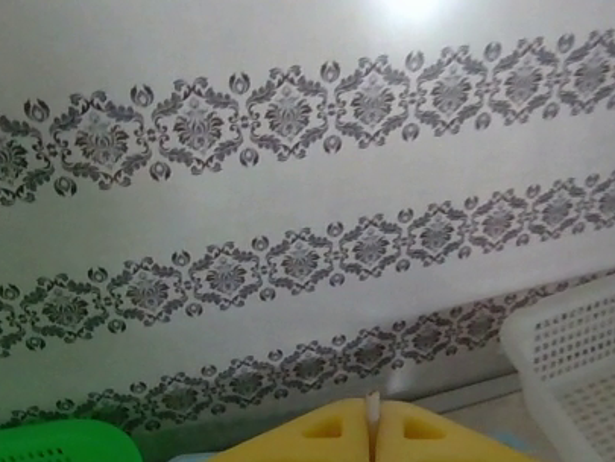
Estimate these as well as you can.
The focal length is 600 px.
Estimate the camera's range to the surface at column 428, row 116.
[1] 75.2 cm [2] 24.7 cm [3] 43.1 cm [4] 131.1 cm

[3]

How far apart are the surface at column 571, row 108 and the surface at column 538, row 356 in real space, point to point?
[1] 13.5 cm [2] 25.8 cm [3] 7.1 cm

[2]

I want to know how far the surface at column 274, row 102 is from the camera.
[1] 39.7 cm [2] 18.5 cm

[1]

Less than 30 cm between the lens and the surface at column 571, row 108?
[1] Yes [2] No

[2]

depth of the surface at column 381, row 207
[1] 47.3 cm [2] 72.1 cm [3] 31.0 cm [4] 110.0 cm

[1]

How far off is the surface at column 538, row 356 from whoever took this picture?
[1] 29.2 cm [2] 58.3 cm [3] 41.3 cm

[2]

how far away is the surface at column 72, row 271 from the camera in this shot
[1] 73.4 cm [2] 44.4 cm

[2]

